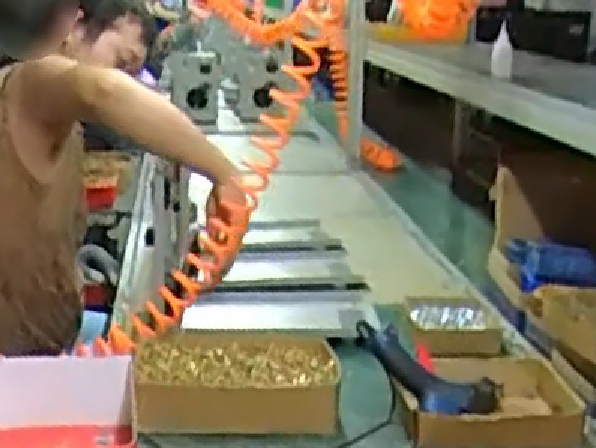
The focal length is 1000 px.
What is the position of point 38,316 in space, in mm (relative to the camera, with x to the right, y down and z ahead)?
(-496, 176, 1897)

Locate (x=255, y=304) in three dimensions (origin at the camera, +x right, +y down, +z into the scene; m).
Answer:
(-0.079, 0.151, 1.882)

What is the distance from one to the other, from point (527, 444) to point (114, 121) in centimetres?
83.7

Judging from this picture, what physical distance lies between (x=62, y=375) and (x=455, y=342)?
69.2 cm

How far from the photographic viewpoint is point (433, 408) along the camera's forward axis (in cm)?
134.0

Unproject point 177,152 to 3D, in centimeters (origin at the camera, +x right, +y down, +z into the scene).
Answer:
(-19.3, -11.4, 161.5)

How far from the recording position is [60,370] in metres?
1.279

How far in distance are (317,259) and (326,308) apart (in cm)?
34.2

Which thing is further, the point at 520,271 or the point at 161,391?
the point at 520,271

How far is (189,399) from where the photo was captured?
4.313ft

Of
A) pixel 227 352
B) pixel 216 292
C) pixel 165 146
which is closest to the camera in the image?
pixel 227 352

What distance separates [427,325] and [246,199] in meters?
0.383

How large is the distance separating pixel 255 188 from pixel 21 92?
488mm

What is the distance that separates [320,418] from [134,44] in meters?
1.007

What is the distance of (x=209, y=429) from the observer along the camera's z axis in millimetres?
1316

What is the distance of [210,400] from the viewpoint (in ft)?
4.303

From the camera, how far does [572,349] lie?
152.4 centimetres

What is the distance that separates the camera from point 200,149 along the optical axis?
159.1cm

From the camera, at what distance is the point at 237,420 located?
1.322 metres

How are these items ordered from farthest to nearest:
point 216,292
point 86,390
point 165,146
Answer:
1. point 216,292
2. point 165,146
3. point 86,390

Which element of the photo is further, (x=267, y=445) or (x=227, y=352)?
(x=227, y=352)

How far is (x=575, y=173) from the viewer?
2082 millimetres

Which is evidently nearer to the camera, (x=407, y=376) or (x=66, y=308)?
(x=407, y=376)
